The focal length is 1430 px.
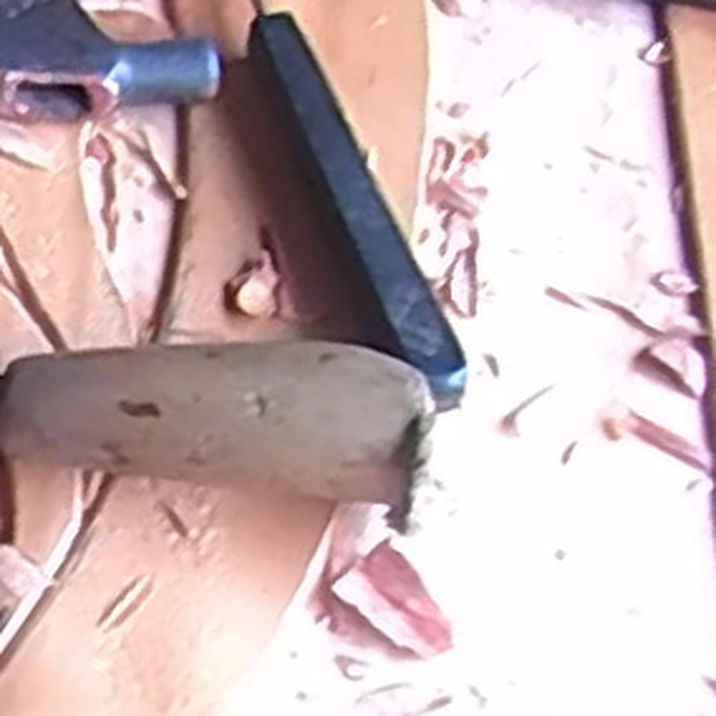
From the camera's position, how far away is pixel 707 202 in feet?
1.533

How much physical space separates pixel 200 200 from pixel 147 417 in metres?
0.105

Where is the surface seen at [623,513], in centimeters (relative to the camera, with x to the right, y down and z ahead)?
(7.0, 4.1, 39.6)

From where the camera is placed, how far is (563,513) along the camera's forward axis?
39.4 cm

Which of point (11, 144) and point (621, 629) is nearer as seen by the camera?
point (621, 629)

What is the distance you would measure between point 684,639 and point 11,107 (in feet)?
0.808

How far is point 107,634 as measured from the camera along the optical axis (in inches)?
13.66

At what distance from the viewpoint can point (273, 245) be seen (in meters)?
0.423

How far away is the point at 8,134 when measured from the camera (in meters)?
0.434

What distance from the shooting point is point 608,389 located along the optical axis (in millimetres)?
418

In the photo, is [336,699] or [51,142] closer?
[336,699]

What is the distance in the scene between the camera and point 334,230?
0.418 m

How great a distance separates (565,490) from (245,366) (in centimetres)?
10.0

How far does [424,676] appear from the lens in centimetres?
35.8

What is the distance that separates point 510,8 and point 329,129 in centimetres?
11.9

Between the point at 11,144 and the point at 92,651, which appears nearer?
the point at 92,651

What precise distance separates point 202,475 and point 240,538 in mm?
23

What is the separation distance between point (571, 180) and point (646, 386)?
8.2 centimetres

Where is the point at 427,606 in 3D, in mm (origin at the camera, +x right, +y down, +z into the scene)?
(17, 62, 367)

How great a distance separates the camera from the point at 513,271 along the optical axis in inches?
17.54

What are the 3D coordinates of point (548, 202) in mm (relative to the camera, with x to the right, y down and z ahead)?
(60, -50, 460)
